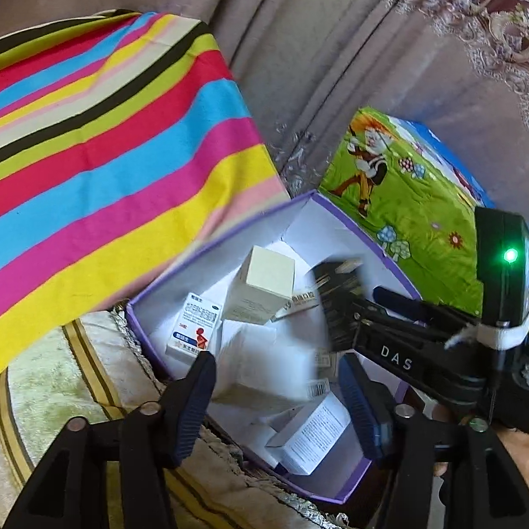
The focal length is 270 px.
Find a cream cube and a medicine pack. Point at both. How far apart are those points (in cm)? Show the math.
Cream cube: at (266, 277), depth ~ 26.8 cm
Medicine pack: at (195, 319), depth ~ 27.3 cm
Offset in the image plane ~ 8.7 cm
Depth offset = 27.3 - 26.8 = 0.5 cm
Straight-line distance = sqrt(offset in the image plane**2 + depth offset**2) = sqrt(8.7**2 + 0.5**2) = 8.7 cm
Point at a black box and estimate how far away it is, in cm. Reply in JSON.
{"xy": [339, 298], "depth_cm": 20.4}
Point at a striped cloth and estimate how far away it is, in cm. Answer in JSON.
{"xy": [84, 158], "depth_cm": 22.7}
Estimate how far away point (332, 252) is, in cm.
40.6
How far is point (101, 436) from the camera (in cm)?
6.2
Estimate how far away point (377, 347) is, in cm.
13.9
